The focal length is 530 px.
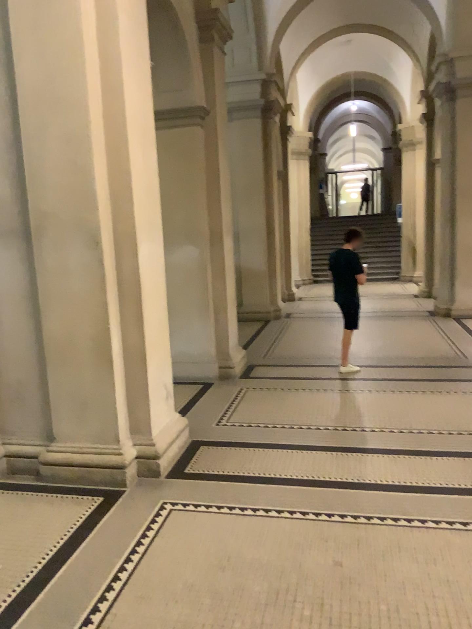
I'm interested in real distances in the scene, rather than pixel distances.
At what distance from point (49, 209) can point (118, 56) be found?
1156mm

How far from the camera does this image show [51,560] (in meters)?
2.98

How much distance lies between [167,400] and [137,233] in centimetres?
139

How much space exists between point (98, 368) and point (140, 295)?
2.01 ft

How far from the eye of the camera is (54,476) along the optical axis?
3924 mm

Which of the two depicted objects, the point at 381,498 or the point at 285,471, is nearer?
the point at 381,498

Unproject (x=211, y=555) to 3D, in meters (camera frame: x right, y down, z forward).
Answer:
(-0.14, 1.37, 2.96)

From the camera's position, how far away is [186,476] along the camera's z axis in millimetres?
3941

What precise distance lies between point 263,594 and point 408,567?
2.59 feet

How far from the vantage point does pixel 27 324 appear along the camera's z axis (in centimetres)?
401

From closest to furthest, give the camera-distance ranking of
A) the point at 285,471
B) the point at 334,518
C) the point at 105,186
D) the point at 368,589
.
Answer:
the point at 368,589 → the point at 334,518 → the point at 105,186 → the point at 285,471

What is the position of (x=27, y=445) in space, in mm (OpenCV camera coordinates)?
(-1628, 1025, 4074)

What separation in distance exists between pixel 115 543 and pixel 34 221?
2208mm

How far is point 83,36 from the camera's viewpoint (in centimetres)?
348

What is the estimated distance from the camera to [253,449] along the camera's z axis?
4.37 m

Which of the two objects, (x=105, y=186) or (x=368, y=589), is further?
(x=105, y=186)

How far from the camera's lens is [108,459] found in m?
3.87

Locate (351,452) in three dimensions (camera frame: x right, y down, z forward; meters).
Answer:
(0.91, 1.11, 4.18)

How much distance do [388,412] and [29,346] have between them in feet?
10.5

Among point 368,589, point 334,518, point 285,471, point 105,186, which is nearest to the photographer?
point 368,589

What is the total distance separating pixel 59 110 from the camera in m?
3.57

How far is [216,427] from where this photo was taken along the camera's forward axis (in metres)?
4.87

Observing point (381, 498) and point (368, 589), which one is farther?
point (381, 498)
